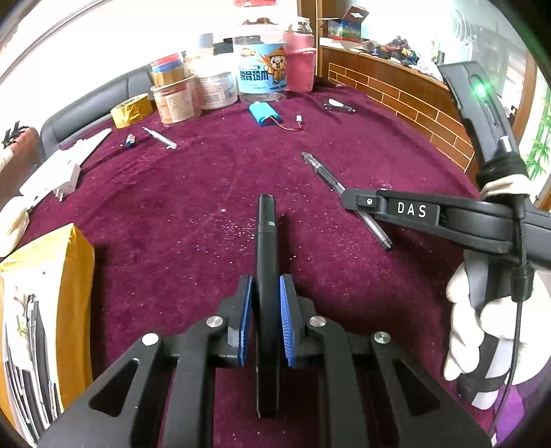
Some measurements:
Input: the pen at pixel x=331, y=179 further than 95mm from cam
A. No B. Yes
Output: B
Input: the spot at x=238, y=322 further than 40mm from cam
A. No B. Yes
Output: B
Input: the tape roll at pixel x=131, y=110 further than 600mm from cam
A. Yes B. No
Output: B
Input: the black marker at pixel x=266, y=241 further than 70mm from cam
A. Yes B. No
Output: A
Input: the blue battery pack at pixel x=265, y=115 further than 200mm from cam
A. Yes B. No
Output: A
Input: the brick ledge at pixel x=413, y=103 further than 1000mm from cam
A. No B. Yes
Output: A
